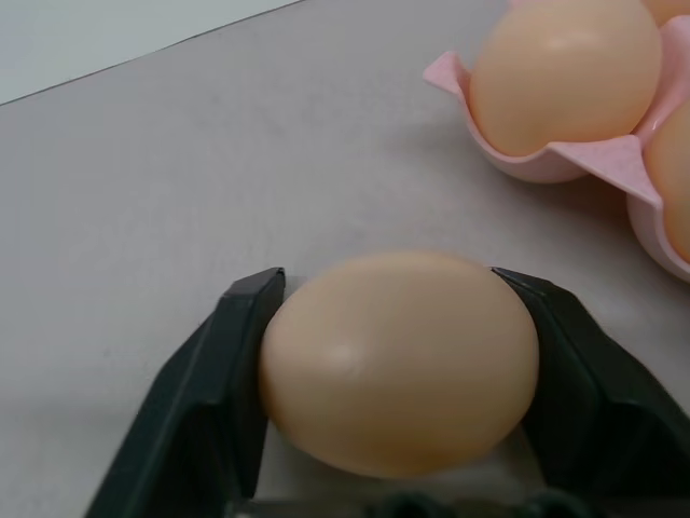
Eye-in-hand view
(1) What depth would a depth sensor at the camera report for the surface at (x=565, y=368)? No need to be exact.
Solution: Roughly 3 inches.
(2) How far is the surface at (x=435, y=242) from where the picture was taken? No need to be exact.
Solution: Roughly 4 inches.
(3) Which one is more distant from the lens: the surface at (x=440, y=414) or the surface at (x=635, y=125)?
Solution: The surface at (x=635, y=125).
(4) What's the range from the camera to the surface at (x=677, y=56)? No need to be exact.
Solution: Roughly 3 inches.
